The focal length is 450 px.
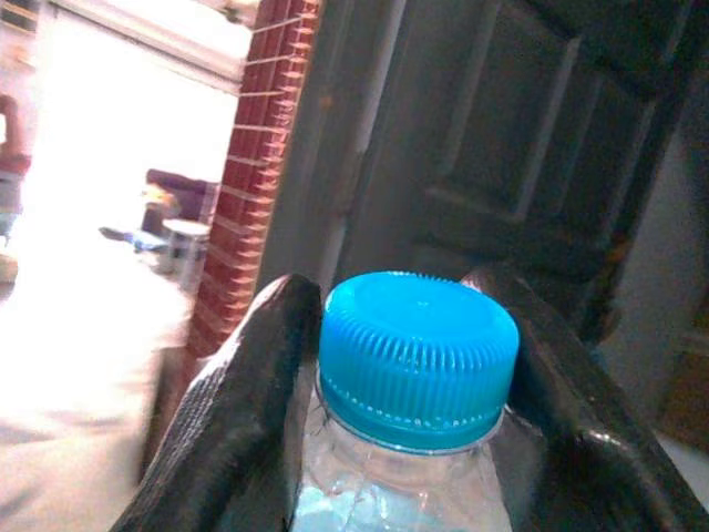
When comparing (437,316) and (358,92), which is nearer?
(437,316)

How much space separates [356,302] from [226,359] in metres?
0.022

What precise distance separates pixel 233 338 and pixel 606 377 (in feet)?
0.181

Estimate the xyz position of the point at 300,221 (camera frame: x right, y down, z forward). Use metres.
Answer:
(-0.077, -0.060, 0.651)

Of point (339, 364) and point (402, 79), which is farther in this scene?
point (402, 79)

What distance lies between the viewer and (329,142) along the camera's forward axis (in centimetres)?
63.4

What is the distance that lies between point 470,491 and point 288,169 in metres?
0.579

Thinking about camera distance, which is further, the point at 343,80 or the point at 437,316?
the point at 343,80

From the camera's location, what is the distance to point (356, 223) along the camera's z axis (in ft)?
2.257

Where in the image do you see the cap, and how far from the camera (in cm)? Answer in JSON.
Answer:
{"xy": [418, 355], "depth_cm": 6.2}

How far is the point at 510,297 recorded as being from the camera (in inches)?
3.08

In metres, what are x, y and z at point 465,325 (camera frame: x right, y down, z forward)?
(0.017, 0.009, 0.068)

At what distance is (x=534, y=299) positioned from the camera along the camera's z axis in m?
0.079

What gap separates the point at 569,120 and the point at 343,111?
539mm

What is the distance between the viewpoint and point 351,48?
0.604 m

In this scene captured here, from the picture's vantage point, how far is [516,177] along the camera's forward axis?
0.856 metres

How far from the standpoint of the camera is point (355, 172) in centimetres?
66.5

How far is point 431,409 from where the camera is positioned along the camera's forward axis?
6.2 cm
